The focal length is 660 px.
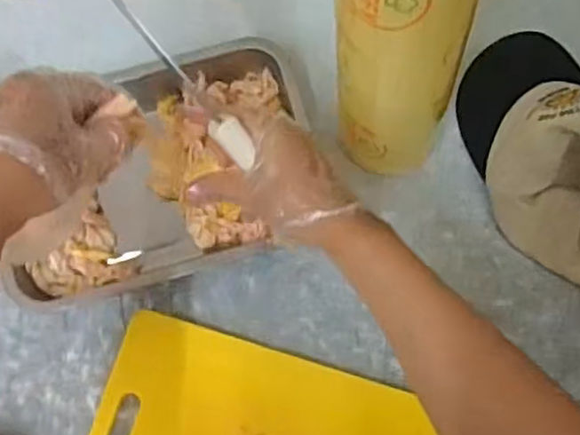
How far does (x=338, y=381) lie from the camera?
59.8 cm

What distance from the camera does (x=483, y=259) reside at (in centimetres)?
64.6

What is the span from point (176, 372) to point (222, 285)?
9.7cm

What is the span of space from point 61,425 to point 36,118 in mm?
349

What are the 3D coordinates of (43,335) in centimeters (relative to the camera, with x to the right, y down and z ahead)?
(-23.9, 11.9, 66.5)

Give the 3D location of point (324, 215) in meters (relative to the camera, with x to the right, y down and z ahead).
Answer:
(0.025, 0.000, 0.465)

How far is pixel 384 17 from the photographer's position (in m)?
0.42

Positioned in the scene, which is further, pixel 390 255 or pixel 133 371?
pixel 133 371

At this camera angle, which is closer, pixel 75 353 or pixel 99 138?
pixel 99 138

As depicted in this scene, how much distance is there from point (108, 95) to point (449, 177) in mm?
349

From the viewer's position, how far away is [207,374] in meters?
0.62

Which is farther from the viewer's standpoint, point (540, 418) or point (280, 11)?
point (280, 11)

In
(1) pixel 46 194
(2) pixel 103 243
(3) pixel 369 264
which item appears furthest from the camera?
(2) pixel 103 243

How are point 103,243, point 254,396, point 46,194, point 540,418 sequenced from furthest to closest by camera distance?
point 103,243
point 254,396
point 46,194
point 540,418

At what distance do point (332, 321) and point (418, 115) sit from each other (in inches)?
8.46

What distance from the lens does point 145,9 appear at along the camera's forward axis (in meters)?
0.74

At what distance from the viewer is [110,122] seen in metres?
0.45

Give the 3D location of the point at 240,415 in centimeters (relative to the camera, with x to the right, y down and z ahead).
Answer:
(-4.6, 18.8, 61.0)

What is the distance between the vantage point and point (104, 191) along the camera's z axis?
70.8 cm

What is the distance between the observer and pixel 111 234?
681 mm

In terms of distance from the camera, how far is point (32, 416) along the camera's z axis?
646mm

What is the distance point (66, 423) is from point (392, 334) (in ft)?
1.20
